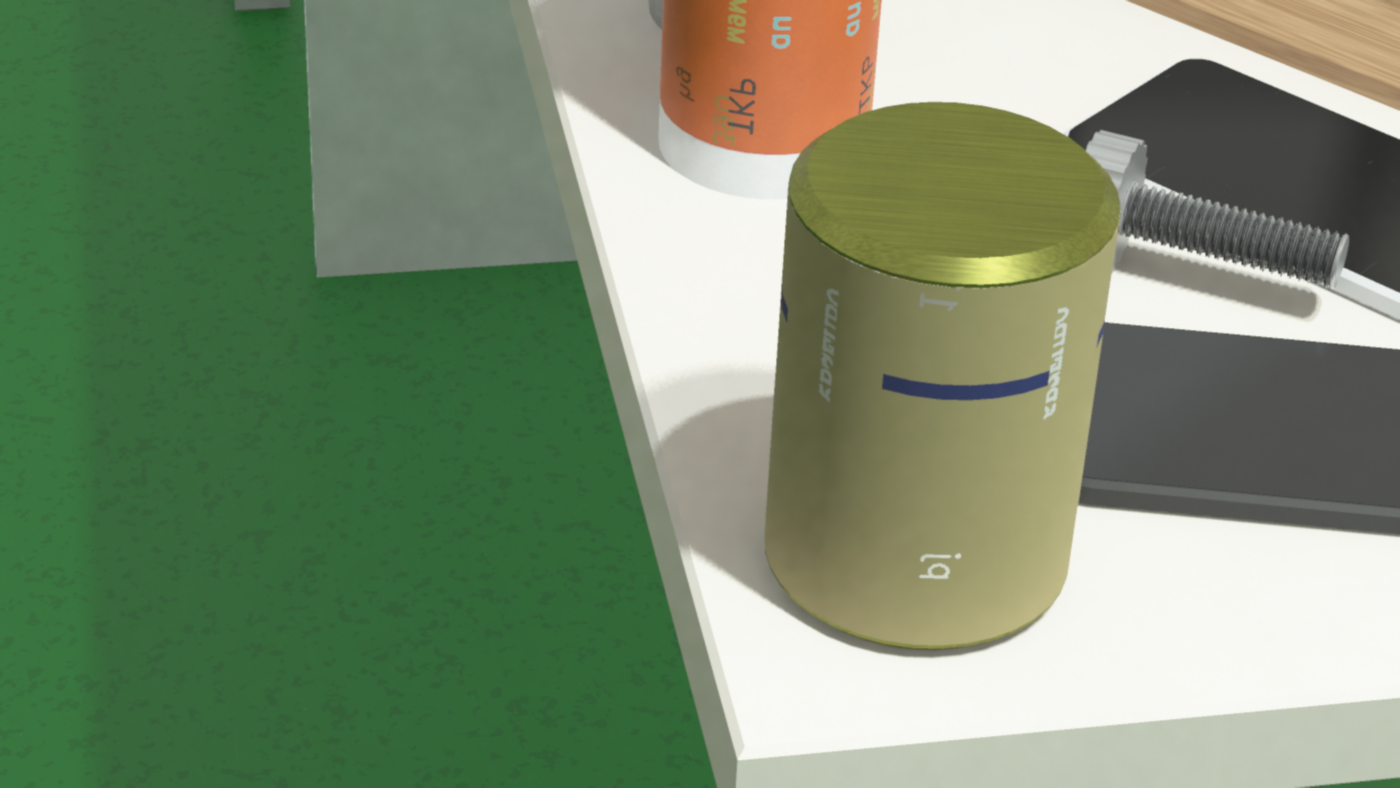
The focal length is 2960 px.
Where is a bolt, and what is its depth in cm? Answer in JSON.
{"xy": [1212, 222], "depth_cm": 80.7}
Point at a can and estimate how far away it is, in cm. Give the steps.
Pixel: (936, 371)
Edges: (898, 647), (966, 103)
Apparent span = sqrt((966 - 898)^2 + (647 - 103)^2) = 548 px
Actual span ≈ 12.7 cm
Distance = focal length * actual span / apparent span = 2960 * 12.7 / 548 = 68.6 cm
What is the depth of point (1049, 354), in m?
0.647
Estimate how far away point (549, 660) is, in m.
2.042
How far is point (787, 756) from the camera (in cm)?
66.6
